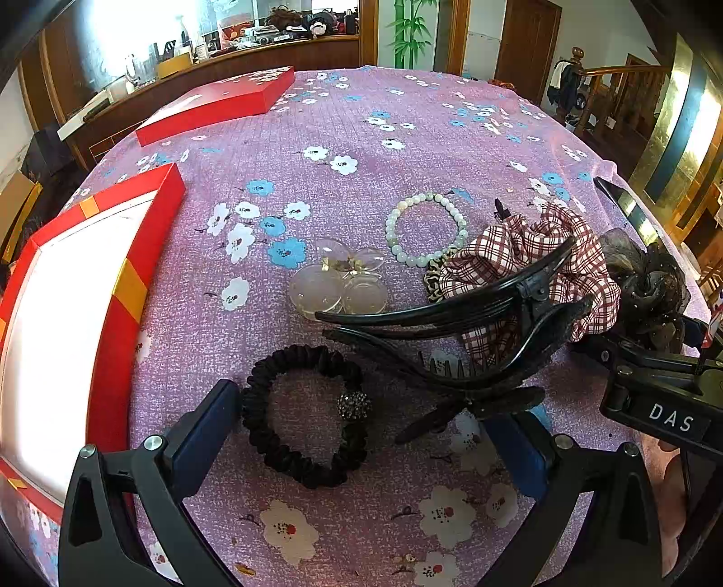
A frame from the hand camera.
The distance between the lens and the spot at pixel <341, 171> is 203 mm.
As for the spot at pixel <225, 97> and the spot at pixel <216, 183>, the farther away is the spot at pixel <225, 97>.
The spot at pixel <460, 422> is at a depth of 103 mm.
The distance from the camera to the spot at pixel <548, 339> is 76 mm.
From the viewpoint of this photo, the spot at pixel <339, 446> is 97 mm away.
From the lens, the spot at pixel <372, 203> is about 179 mm away.
